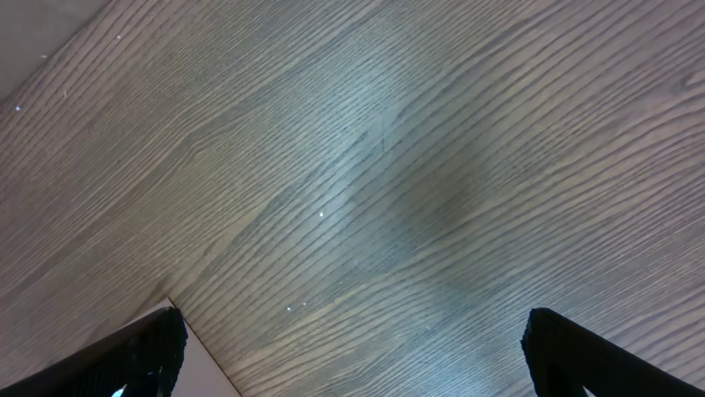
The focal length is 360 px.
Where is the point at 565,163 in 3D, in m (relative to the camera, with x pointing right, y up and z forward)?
(0.195, 0.030, 0.319)

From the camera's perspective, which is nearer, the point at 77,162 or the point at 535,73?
the point at 535,73

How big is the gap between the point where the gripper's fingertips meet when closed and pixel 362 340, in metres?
0.293

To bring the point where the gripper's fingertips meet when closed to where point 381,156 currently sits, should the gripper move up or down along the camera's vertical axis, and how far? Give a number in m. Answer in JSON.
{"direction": "up", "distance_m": 0.074}

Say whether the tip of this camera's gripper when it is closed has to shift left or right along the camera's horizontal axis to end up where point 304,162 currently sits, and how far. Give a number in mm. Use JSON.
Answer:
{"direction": "left", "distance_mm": 44}

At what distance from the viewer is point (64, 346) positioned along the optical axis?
415 millimetres

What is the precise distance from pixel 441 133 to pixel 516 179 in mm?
80

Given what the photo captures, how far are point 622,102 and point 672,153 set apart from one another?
62 mm

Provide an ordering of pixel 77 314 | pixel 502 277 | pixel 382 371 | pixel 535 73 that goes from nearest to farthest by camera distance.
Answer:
pixel 535 73, pixel 502 277, pixel 382 371, pixel 77 314

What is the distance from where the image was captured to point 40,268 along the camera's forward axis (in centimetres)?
40.7

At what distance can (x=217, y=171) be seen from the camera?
14.34 inches

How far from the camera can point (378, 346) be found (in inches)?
14.33

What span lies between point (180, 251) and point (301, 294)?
13.9cm

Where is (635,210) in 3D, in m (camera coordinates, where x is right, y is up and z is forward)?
(0.255, -0.012, 0.316)

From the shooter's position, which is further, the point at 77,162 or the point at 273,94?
the point at 77,162

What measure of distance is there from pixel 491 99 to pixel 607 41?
0.105 m

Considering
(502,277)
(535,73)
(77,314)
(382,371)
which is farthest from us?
(77,314)

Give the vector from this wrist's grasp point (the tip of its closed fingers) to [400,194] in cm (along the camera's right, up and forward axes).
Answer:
(4.9, 3.7, 24.8)

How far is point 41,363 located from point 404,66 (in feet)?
1.749

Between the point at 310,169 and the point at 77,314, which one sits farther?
the point at 77,314

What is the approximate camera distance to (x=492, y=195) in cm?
33.1

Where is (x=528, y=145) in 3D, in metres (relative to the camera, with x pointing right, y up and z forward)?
(0.162, 0.047, 0.322)

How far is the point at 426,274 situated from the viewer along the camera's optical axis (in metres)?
0.348

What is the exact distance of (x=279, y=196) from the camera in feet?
1.177

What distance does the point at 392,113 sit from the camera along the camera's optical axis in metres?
0.335

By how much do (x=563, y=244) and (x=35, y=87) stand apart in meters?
0.561

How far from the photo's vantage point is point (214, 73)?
353 millimetres
